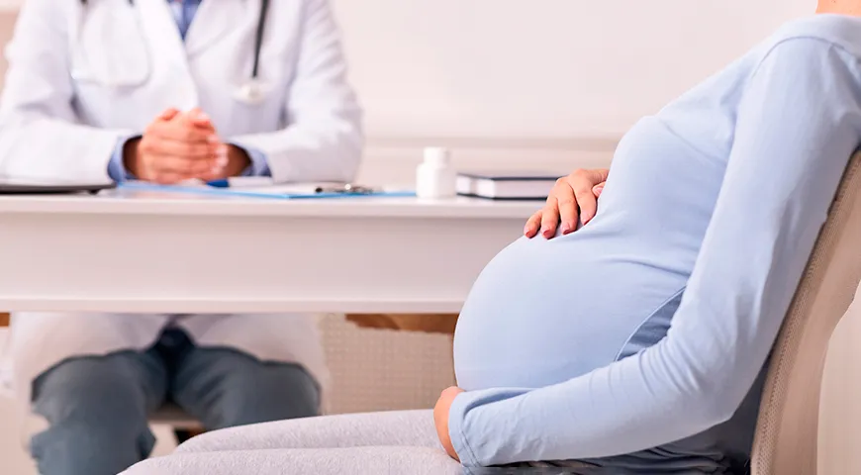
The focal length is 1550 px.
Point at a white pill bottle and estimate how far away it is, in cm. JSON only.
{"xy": [435, 174], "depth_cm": 198.2}
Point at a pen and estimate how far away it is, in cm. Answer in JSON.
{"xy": [240, 181], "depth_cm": 215.3}
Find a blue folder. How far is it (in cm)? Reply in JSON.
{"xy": [259, 193], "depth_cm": 195.5}
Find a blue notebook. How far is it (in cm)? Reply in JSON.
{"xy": [507, 184], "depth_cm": 194.6}
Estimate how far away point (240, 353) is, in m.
2.090
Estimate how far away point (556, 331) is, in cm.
140.4
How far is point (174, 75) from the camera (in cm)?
241.9
